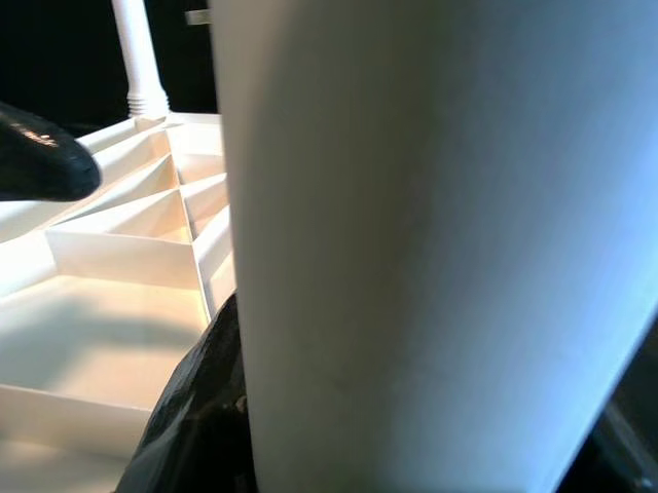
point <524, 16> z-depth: 3.9 cm.
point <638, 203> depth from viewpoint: 4.4 cm.
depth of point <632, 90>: 4.1 cm.
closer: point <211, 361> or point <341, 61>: Point <341, 61>.
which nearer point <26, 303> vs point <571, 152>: Point <571, 152>.
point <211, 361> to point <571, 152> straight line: 5.7 cm.
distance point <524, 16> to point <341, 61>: 1.8 cm.
